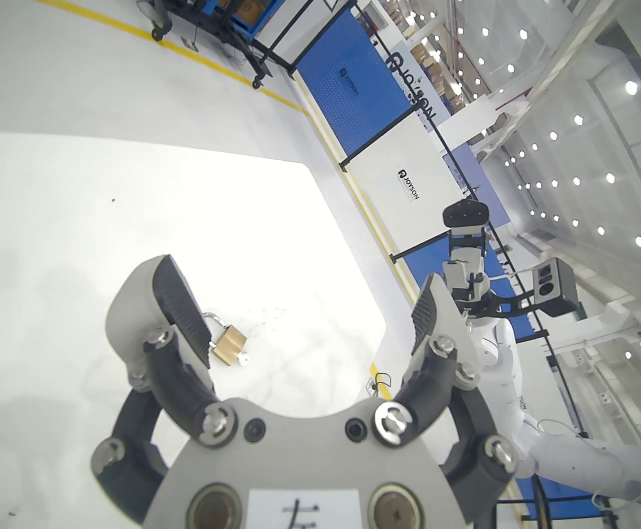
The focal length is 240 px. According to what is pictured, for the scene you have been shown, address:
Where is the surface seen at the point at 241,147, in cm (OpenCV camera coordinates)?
(-52.4, -87.8, 175.8)

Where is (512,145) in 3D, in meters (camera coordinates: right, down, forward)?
(4.676, -2.814, 5.285)

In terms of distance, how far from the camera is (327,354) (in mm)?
506

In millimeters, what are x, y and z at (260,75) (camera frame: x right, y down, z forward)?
(-491, -1807, 2205)

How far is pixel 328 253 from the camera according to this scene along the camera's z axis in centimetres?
66.6

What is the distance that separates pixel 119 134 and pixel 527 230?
25.908ft

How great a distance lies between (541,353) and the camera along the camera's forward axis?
298.5 centimetres

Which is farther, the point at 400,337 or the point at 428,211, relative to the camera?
the point at 428,211

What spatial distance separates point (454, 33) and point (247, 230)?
716.5 centimetres

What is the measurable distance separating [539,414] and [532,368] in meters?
0.797

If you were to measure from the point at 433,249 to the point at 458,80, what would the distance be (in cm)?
468.3

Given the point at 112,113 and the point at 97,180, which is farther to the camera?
the point at 112,113

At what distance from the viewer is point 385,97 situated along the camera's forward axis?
2744 mm

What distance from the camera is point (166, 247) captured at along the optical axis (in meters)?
0.321

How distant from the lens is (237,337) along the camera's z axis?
13.54 inches

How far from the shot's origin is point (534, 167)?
5172mm

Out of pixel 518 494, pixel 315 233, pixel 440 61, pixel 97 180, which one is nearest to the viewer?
pixel 97 180

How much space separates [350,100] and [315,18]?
95.7 centimetres

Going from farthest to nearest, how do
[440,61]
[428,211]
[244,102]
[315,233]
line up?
[440,61] > [428,211] > [244,102] > [315,233]

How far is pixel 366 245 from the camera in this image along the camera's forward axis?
2.887m

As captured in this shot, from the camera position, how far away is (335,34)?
2.757m

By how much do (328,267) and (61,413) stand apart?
537mm
